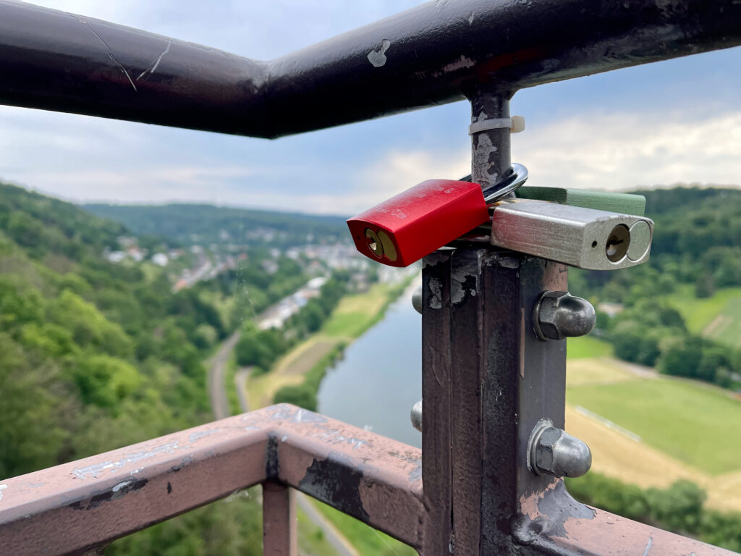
measured distance the metal nut at x=562, y=316 to the red padlock at x=419, y=221 = 5.3 cm.
measured distance the silver padlock at x=572, y=234 to the white cable clip at x=498, y=124 = 4.9 cm.
the white cable clip at x=498, y=124 max extent = 1.7 cm.
the metal nut at x=562, y=316 width estimate = 1.9 cm.
the metal nut at x=562, y=316 depth value = 19.6 cm.
